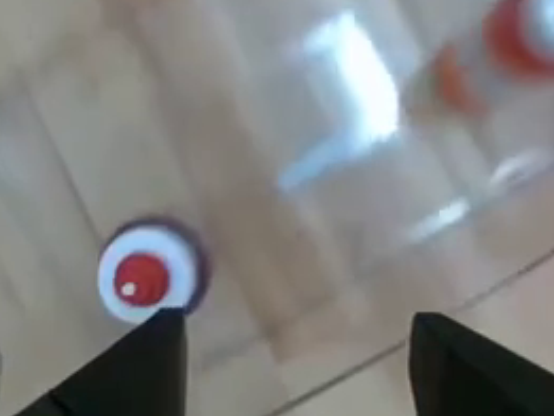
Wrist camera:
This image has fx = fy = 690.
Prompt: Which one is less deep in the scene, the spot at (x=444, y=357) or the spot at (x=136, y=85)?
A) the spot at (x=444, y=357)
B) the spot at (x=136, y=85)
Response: A

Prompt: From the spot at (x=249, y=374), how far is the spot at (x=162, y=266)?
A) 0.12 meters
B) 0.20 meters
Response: A

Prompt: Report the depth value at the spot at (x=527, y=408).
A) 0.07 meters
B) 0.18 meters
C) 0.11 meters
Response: A

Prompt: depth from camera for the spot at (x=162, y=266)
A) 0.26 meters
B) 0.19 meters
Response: B

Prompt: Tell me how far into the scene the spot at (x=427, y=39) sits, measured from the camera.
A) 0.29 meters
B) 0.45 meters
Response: A

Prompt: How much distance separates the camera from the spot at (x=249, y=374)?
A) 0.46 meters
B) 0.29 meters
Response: B

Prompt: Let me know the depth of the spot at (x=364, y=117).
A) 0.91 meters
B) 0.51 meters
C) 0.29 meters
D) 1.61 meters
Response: C

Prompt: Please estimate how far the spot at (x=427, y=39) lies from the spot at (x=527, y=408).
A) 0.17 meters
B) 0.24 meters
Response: B

